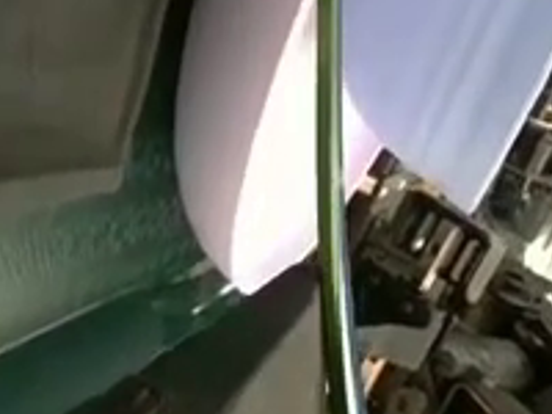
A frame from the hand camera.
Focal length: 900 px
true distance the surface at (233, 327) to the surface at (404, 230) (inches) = 14
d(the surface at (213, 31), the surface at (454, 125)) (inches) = 4
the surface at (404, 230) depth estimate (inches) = 17
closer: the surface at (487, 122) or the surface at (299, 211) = surface at (487, 122)
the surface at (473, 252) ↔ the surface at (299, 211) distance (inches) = 5
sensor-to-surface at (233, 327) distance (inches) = 3
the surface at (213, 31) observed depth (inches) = 7
